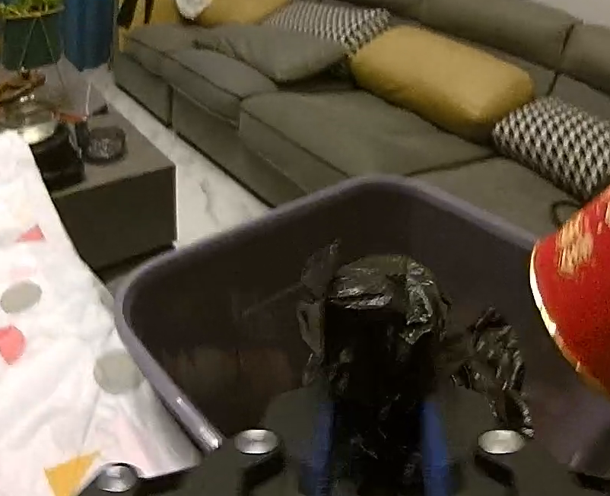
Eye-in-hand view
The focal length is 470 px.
Q1. Could you estimate how far pixel (125, 18) is from the camera?
[A] 49 inches [B] 88 inches
A1. B

Q2. Is it more than 16 inches from the camera to pixel (338, 198)?
[A] No [B] Yes
A2. A

Q3. Please report the distance between the lens and pixel (561, 319).
[A] 5 inches [B] 3 inches
A3. A

Q4. quick q: pixel (500, 75) under 72 inches from the cam?
[A] Yes [B] No
A4. A

Q5. Which is at less depth: pixel (158, 143) or pixel (366, 466)?
[A] pixel (158, 143) [B] pixel (366, 466)
A5. B

Q6. Estimate how far from the lens pixel (91, 182) is.
[A] 34 inches [B] 55 inches [C] 22 inches [D] 14 inches
A6. A

